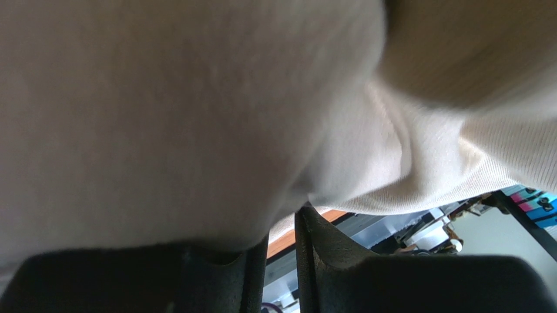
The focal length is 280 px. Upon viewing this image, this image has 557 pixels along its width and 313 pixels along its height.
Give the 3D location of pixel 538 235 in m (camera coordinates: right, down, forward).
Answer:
(2.995, 0.892, 3.265)

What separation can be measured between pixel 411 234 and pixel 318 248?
1.035 meters

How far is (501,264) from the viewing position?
1.28 inches

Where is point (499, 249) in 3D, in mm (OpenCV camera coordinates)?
(2967, 1236, 3822)

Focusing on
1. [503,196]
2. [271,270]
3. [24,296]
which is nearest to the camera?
[24,296]

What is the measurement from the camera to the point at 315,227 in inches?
3.70

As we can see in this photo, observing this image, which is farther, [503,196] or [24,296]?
[503,196]

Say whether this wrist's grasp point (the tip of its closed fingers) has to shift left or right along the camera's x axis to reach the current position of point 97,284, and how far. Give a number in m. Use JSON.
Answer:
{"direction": "left", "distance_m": 0.020}

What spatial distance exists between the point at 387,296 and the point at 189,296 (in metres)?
0.022

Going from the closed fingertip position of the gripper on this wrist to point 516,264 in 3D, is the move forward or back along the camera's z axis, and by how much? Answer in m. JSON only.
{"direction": "back", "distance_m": 0.116}

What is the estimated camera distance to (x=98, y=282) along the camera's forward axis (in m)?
0.031

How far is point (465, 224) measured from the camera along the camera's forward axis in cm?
475.3

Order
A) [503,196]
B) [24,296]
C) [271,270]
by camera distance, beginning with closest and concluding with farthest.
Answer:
[24,296] → [271,270] → [503,196]

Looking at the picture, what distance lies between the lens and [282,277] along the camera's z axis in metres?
0.463

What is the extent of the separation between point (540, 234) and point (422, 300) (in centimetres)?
447.3

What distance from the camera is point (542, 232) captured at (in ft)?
10.626

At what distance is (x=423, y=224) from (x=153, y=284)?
0.963 m

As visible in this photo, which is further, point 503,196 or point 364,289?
point 503,196

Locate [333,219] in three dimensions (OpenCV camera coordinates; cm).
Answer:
(5.7, 6.7, 31.7)

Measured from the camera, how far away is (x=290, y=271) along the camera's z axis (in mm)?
447

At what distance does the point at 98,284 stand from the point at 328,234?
6.8cm

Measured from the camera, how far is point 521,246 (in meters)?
3.492

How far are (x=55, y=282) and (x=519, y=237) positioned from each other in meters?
4.711

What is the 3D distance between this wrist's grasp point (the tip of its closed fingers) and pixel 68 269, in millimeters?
120

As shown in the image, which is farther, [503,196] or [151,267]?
[503,196]

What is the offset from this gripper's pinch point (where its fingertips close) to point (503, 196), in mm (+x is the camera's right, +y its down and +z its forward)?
(2856, 456, 3458)

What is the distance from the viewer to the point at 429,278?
31 millimetres
